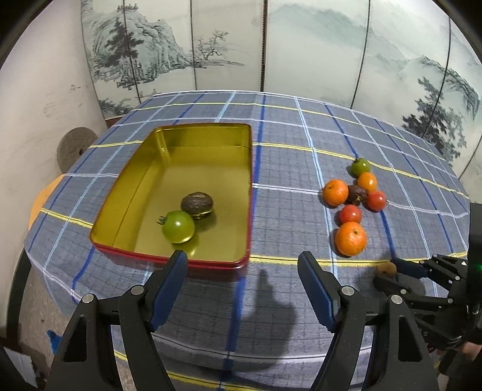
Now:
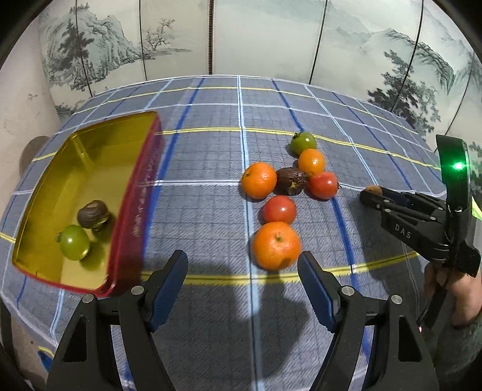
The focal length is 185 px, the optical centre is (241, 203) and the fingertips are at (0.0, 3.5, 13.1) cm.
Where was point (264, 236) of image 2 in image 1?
[345, 230]
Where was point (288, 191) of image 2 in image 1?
[353, 202]
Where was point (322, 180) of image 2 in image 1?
[376, 196]
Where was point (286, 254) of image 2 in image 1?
[360, 243]
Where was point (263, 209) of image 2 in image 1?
[339, 213]
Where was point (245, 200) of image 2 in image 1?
[324, 206]
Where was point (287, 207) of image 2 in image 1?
[357, 213]
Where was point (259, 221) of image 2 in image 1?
[335, 222]
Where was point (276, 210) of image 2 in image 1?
[349, 214]
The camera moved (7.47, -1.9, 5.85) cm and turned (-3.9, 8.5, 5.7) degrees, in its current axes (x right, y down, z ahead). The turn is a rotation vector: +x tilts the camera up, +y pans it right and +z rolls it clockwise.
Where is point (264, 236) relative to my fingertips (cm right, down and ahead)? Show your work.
In image 1: (345, 230)
Lens distortion: too large to triangulate
Estimated depth ≈ 14.2 cm
Right of the camera = (x - centre x) × depth / focal length = (264 - 241) × 14.2 / 185 = 1.8 cm
Down from the camera = (y - centre y) × depth / focal length = (236 - 203) × 14.2 / 185 = 2.5 cm
Offset = (right, down, depth) - fingertips = (1.8, 2.5, 14.2) - (0.0, 3.5, 13.1) = (1.8, -1.0, 1.1) cm
Would closing now pinch that exact spot? maybe
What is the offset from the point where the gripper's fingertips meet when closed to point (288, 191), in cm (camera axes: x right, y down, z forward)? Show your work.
In image 1: (353, 202)
Lens distortion: too large to triangulate
Estimated depth ≈ 19.6 cm
Right of the camera = (x - centre x) × depth / focal length = (288 - 241) × 19.6 / 185 = 5.0 cm
Down from the camera = (y - centre y) × depth / focal length = (191 - 203) × 19.6 / 185 = -1.3 cm
Offset = (right, down, depth) - fingertips = (5.0, -1.3, 19.6) - (0.0, 3.5, 13.1) = (5.0, -4.8, 6.5) cm
Would closing now pinch that exact spot? no
